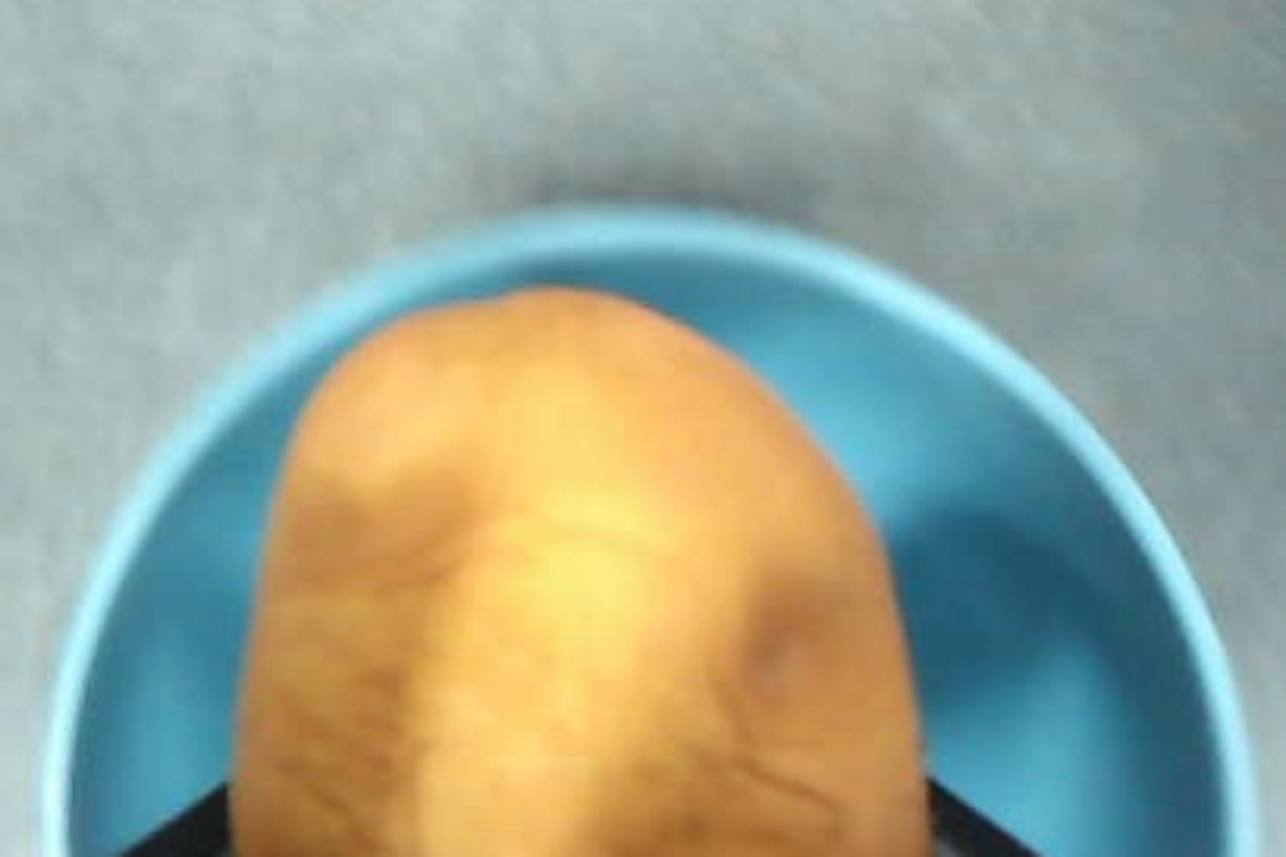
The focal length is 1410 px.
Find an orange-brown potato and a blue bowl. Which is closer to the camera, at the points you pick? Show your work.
Orange-brown potato: pixel (584, 811), depth ≈ 8.7 cm
Blue bowl: pixel (1080, 695), depth ≈ 15.2 cm
Compare the depths: 8.7 < 15.2
Closer to the camera: orange-brown potato
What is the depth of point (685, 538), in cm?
9.2
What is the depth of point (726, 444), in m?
0.098
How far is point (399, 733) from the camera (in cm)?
9.0
